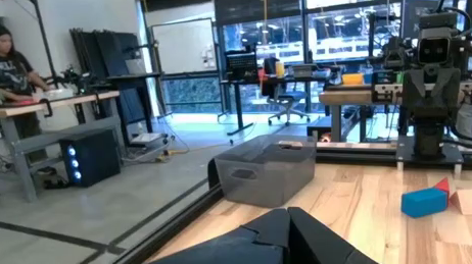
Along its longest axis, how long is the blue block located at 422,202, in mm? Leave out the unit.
73
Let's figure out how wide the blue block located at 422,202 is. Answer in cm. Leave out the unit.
4.0
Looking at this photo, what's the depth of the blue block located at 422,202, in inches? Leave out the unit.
19.8
